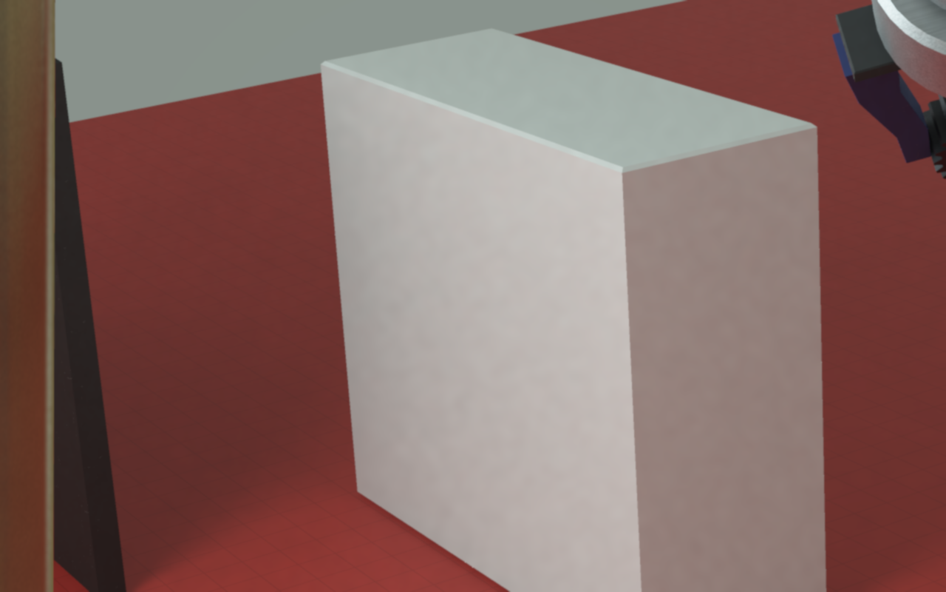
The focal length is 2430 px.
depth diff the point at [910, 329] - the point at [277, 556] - 58 cm
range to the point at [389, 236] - 275 cm
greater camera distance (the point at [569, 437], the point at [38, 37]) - The point at [569, 437]
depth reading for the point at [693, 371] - 240 cm
